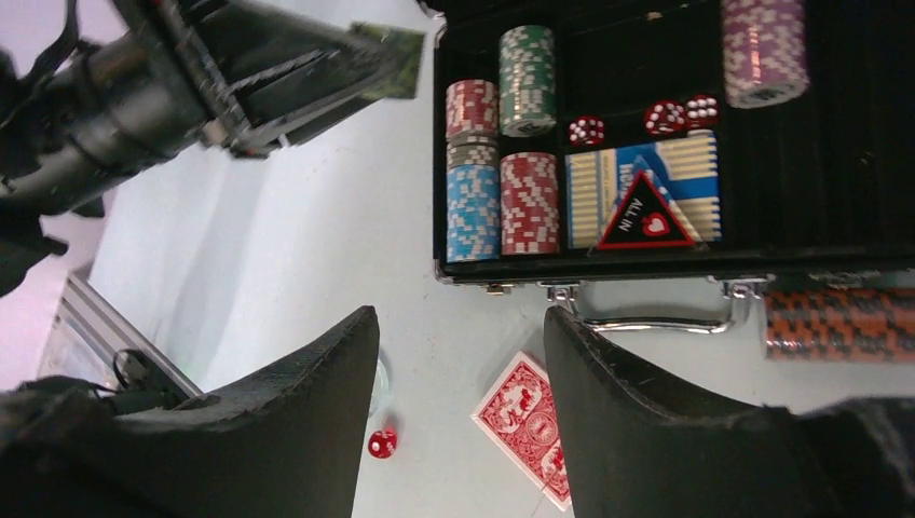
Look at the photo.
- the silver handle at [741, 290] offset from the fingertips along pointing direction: 7.2 centimeters
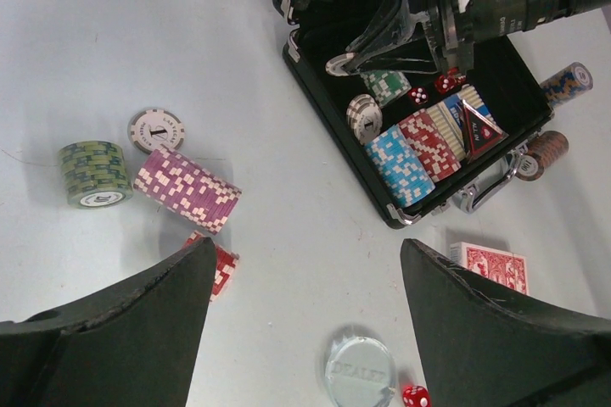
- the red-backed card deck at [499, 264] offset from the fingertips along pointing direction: 10.7 centimeters
